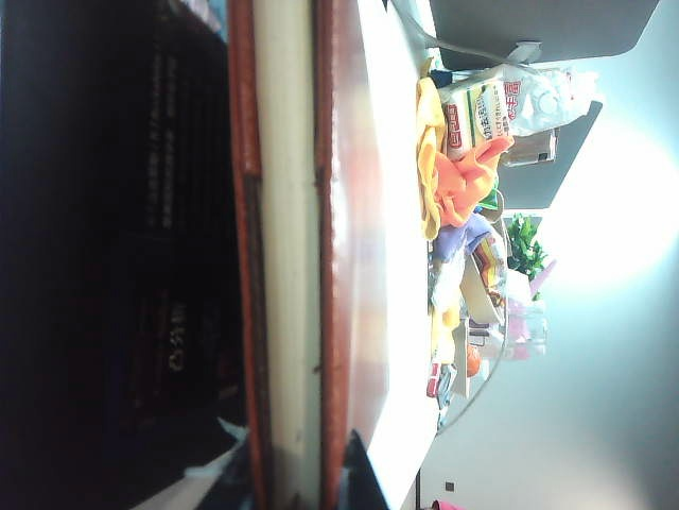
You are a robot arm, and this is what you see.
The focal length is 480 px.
Question: From where this photo was taken, how far away is the spot at pixel (645, 68)?
Answer: Roughly 419 centimetres.

Question: Guess how far the black book seen at (160, 213) is from the lens.
Answer: About 13 centimetres from the camera.

Question: How far back from the lens is the spot at pixel (545, 90)?
Answer: Close to 83 centimetres.

Question: I want to know how far the black book seen at (160, 213) is from the spot at pixel (545, 90).
Answer: About 85 centimetres.

Question: From the camera, how far is the spot at pixel (535, 101)?
Answer: Looks like 83 centimetres.

